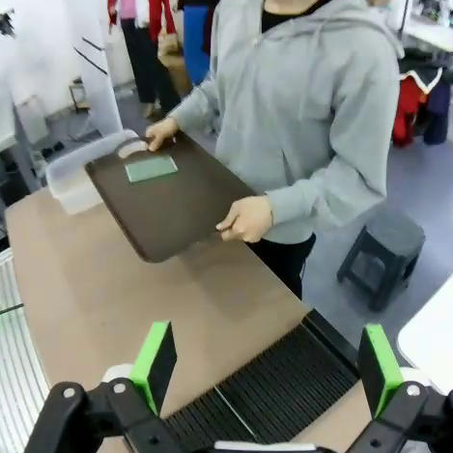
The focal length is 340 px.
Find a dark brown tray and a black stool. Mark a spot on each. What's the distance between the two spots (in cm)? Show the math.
Dark brown tray: pixel (166, 213), depth ≈ 70.3 cm
Black stool: pixel (391, 238), depth ≈ 155.4 cm
Gap in the image plane ≈ 81.6 cm
Depth gap = 155.4 - 70.3 = 85.1 cm
Distance = sqrt(gap in the image plane^2 + depth gap^2) = sqrt(81.6^2 + 85.1^2) = 117.9 cm
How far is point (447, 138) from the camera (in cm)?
291.1
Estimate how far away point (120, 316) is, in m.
0.746
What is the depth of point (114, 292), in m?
0.788
